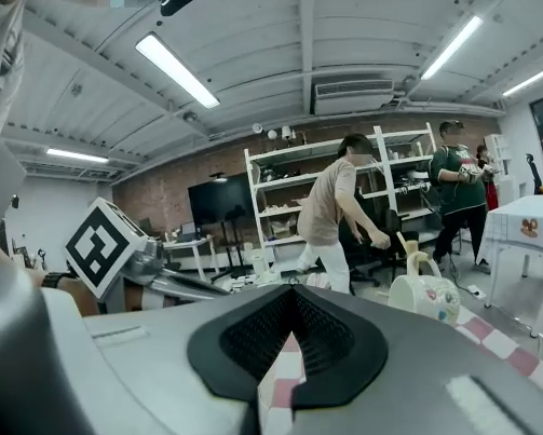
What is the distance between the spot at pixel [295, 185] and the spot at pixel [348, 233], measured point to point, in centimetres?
Estimated: 123 centimetres.

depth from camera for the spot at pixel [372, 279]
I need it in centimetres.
The camera is 155 centimetres from the spot at pixel [372, 279].

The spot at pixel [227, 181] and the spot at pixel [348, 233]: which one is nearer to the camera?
The spot at pixel [348, 233] is in front.

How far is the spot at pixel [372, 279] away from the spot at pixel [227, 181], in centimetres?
It's about 243 centimetres.

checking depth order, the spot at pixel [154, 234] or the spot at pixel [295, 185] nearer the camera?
The spot at pixel [295, 185] is nearer.

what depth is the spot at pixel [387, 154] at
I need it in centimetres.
It's 190 centimetres away.

